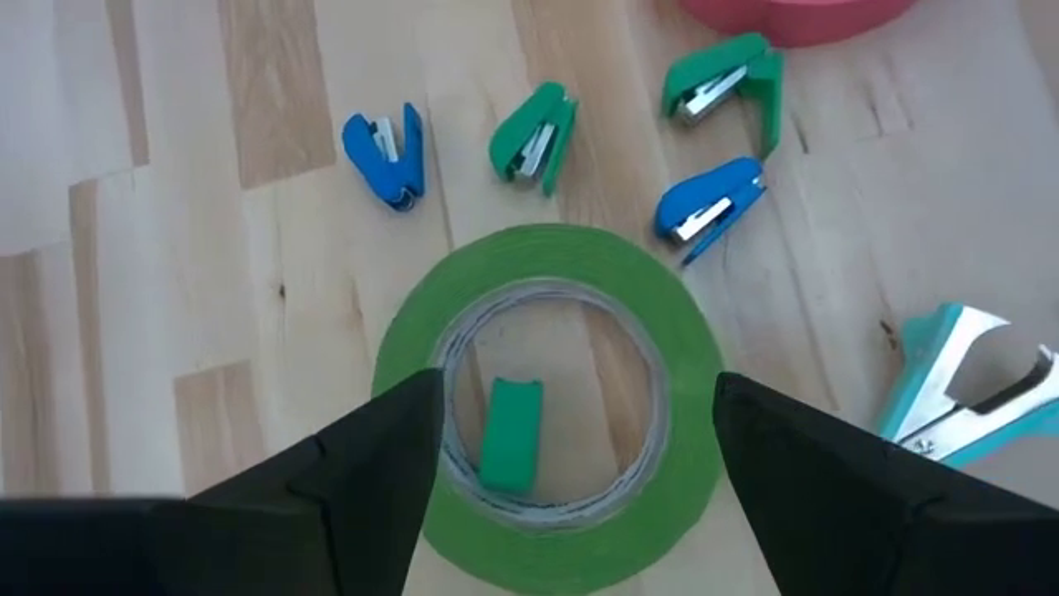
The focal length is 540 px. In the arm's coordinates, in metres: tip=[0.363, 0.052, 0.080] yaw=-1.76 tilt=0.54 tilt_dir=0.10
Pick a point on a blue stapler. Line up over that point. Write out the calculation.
Blue stapler: at (391, 171)
Going straight down, the gripper lands at: (601, 387)
Offset right in the image ≈ -0.078 m
Offset up in the image ≈ 0.081 m
Image right, in the arm's axes = (cos(yaw), sin(yaw)) = (cos(-1.76), sin(-1.76)) = (-0.188, -0.982)
Image up, in the arm's axes = (-sin(yaw), cos(yaw)) = (0.982, -0.188)
Move = offset right · image right + offset up · image up = -0.078 · (-0.188, -0.982) + 0.081 · (0.982, -0.188) = (0.094, 0.061) m
Goal = tip + move = (0.363, 0.052) + (0.094, 0.061) = (0.457, 0.113) m
Distance to move = √(0.094² + 0.061²) = 0.112 m
Already lined up (within 0.02 m)? 0.112 ≥ 0.02, so no
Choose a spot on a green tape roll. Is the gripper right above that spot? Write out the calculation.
Green tape roll: at (568, 547)
Going straight down, the gripper lands at: (601, 387)
Offset right in the image ≈ -0.010 m
Offset up in the image ≈ -0.051 m
Image right, in the arm's axes = (cos(yaw), sin(yaw)) = (cos(-1.76), sin(-1.76)) = (-0.188, -0.982)
Image up, in the arm's axes = (-sin(yaw), cos(yaw)) = (0.982, -0.188)
Move = offset right · image right + offset up · image up = -0.010 · (-0.188, -0.982) + (-0.051) · (0.982, -0.188) = (-0.048, 0.019) m
Goal = tip + move = (0.363, 0.052) + (-0.048, 0.019) = (0.315, 0.071) m
Distance to move = √((-0.048)² + 0.019²) = 0.052 m
Lined up (within 0.02 m)? 0.052 ≥ 0.02, so no
